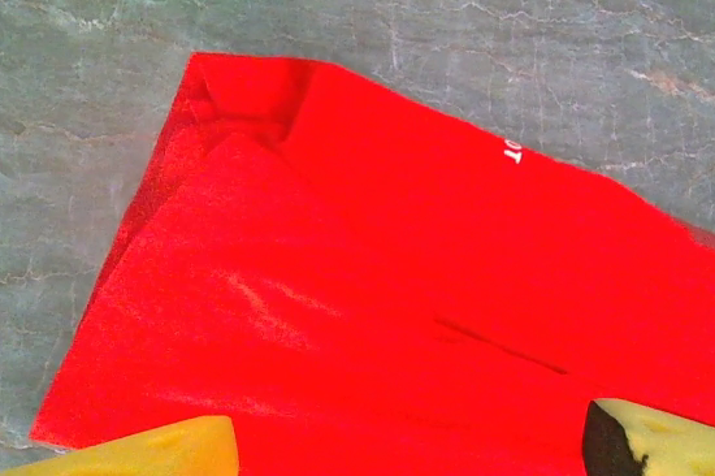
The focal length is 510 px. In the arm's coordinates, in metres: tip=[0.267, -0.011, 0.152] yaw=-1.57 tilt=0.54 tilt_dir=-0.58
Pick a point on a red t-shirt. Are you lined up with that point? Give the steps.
Red t-shirt: pixel (382, 302)
Going straight down, the gripper lands at: (318, 323)
Gap right in the image ≈ 0.028 m
Gap up in the image ≈ 0.007 m
Image right, in the arm's axes = (cos(yaw), sin(yaw)) = (cos(-1.57), sin(-1.57)) = (0.001, -1.000)
Image up, in the arm's axes = (-sin(yaw), cos(yaw)) = (1.000, 0.001)
Move = gap right * image right + gap up * image up = 0.028 * (0.001, -1.000) + 0.007 * (1.000, 0.001) = (0.007, -0.028) m
Goal = tip + move = (0.267, -0.011) + (0.007, -0.028) = (0.274, -0.039) m
Length of the move = sqrt(0.007^2 + (-0.028)^2) = 0.029 m
Lined up (within 0.02 m)? 0.029 >= 0.02, so no
